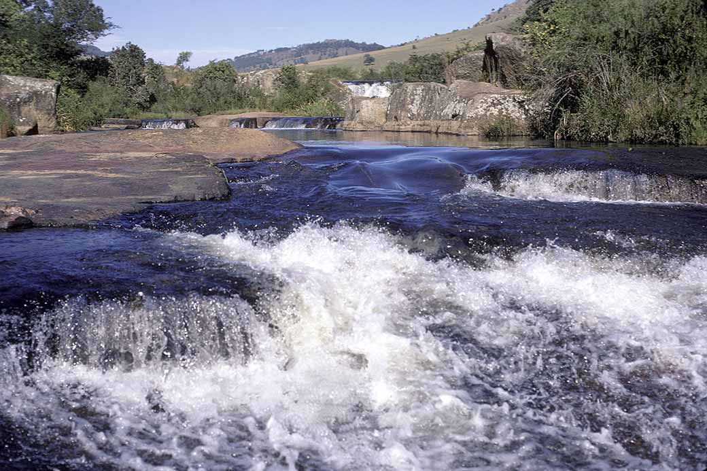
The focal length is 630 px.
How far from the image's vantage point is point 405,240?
181 inches

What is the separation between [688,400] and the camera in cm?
280

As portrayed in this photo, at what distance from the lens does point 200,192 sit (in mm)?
5688

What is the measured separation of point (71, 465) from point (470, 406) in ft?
5.32

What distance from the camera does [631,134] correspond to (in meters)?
9.77

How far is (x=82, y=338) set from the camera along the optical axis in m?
3.04

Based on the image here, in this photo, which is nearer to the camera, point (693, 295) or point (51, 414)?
point (51, 414)

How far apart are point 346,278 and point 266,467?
1.78m

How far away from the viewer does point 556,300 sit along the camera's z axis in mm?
3789

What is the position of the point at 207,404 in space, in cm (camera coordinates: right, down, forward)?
(-65, 76, 281)

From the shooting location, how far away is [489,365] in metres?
3.10

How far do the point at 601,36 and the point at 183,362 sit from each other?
11069 millimetres

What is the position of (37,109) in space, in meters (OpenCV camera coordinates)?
(-5.99, -2.39, 11.87)

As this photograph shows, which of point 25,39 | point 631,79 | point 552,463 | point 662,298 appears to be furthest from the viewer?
point 25,39

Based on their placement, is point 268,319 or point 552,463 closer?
point 552,463

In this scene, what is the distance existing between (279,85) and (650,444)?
28.6 m

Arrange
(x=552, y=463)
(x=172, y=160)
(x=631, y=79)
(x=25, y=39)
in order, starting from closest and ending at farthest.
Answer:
(x=552, y=463), (x=172, y=160), (x=631, y=79), (x=25, y=39)

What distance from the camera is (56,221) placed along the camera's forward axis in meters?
4.57

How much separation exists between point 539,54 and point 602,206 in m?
11.2

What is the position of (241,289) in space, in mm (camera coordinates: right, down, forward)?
(-635, 305, 3557)

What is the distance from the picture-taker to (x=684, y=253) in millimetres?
4480

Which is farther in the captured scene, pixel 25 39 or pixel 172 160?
pixel 25 39

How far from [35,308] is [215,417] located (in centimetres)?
113
